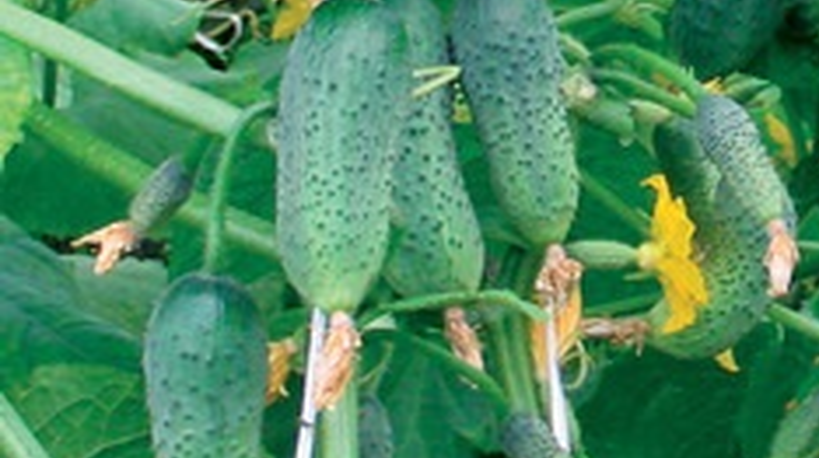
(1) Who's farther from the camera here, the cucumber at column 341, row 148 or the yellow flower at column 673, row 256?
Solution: The yellow flower is the more distant one.
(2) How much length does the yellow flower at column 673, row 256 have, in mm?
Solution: Probably 54 mm.
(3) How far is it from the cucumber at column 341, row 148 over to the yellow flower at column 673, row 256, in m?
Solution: About 0.24 m.
